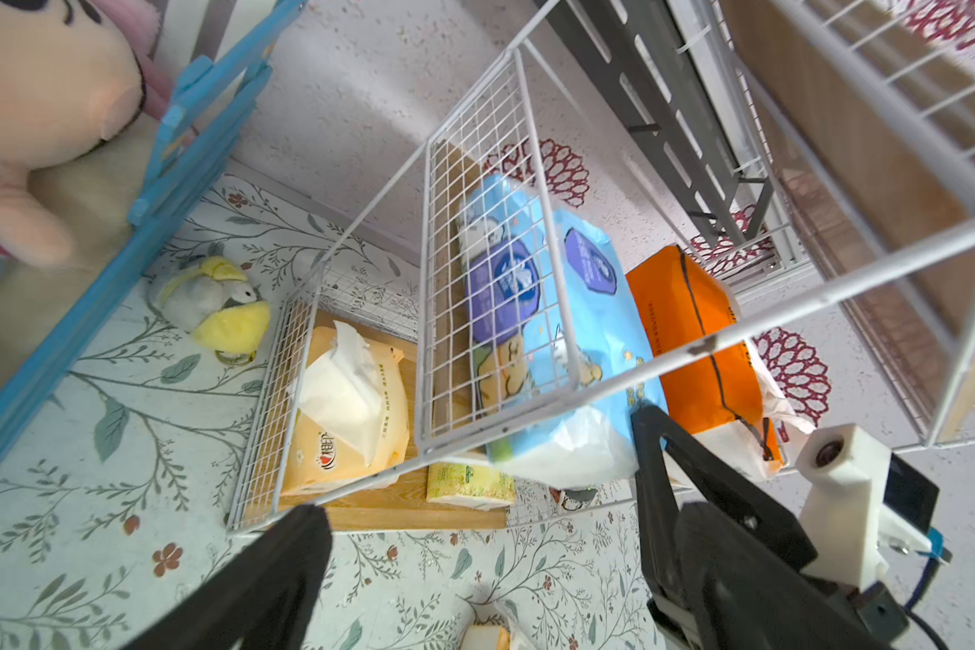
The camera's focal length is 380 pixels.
how much to move the arm left or right and up or down so it lines up with the plush doll @ column 72, row 88
A. left by 21 centimetres, up by 10 centimetres B. right by 21 centimetres, up by 10 centimetres C. right by 21 centimetres, down by 10 centimetres D. left by 21 centimetres, down by 10 centimetres
Answer: A
Is the small yellow-grey toy leftward or rightward of the gripper?
A. right B. left
Answer: B
if the hand moves 20 centimetres straight ahead, does it still fall short of the plush doll @ column 72, row 88
A. No B. Yes
Answer: A
How far ahead of the fingertips, along the approach axis, is the small yellow-grey toy?
A. 11 centimetres B. 19 centimetres
Answer: B
